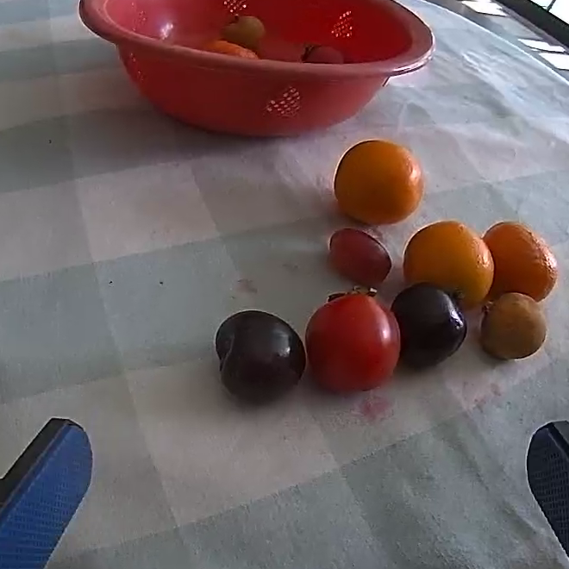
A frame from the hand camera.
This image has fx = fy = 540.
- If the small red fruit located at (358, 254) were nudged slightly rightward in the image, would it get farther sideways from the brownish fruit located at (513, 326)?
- No
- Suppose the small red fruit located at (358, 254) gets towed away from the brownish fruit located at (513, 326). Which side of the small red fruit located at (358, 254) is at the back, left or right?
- Right
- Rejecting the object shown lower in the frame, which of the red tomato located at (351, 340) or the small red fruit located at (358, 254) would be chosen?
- The small red fruit
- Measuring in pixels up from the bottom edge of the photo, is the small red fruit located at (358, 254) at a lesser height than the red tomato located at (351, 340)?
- No
